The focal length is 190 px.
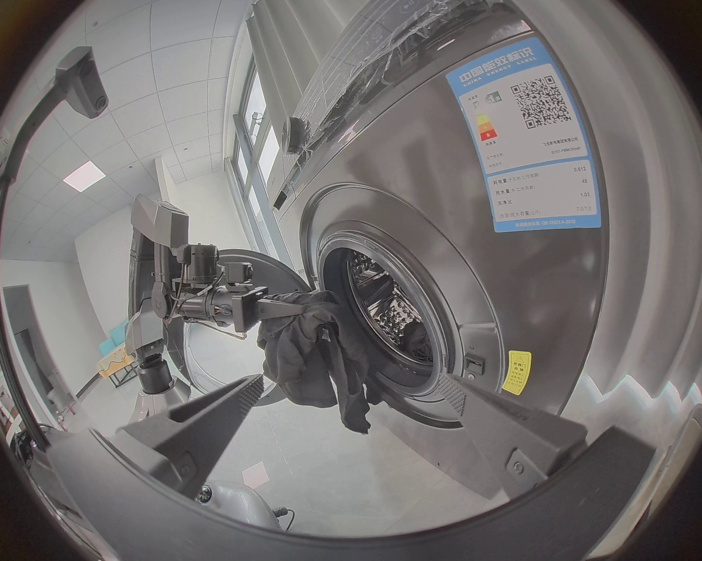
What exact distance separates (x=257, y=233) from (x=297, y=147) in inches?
132.70

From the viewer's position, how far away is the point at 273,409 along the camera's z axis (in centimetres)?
73.9

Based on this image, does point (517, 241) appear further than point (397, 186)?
No

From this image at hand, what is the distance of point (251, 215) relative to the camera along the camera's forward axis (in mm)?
3100

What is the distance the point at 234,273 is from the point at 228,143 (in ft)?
12.548

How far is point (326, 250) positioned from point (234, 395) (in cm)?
29.1

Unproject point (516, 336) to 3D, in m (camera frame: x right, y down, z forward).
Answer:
(0.129, 0.044, 0.114)

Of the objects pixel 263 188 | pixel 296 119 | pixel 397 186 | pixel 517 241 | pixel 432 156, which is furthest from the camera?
pixel 263 188

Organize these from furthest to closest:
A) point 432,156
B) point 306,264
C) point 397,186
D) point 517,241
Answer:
1. point 306,264
2. point 397,186
3. point 432,156
4. point 517,241

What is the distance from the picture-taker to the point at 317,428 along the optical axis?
0.600 meters

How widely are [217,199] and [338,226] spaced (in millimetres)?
3987

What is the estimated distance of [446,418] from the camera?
24.1 centimetres

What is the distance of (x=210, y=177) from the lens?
2923mm

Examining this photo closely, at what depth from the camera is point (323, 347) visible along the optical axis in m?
0.287

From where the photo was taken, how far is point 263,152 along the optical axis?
202.2 centimetres

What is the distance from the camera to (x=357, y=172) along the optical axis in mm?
182

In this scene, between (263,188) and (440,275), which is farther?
(263,188)

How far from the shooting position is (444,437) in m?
0.259

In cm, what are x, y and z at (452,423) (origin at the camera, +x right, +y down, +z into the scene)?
(16.0, 22.7, 23.1)

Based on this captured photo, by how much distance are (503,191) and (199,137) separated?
3788 millimetres

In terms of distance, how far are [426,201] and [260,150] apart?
8.988ft

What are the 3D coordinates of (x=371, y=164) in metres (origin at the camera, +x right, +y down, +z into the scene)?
(0.020, -0.110, 0.163)

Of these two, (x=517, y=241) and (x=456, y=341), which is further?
(x=456, y=341)
